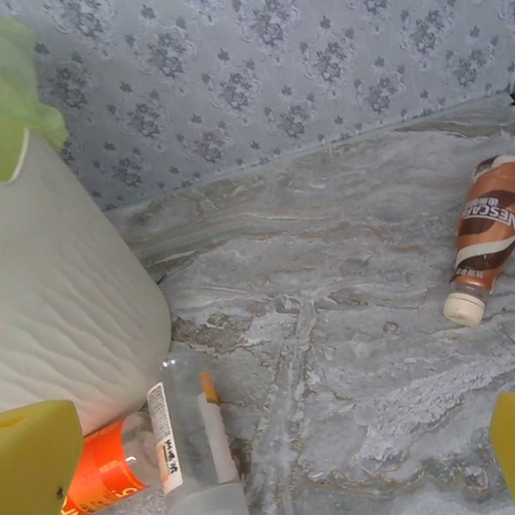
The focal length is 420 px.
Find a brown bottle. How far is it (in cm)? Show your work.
Position in the image: (502, 185)
Edges: (460, 323), (513, 156)
Apparent size = √((513 − 460)² + (323 − 156)²) = 175 px
Physical size ≈ 16.5 cm
Distance from the camera = focal length × physical size / apparent size = 420 × 16.5 / 175 = 39.6 cm
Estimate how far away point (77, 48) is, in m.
0.427
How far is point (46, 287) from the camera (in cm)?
26.4
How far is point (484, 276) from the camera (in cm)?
36.3
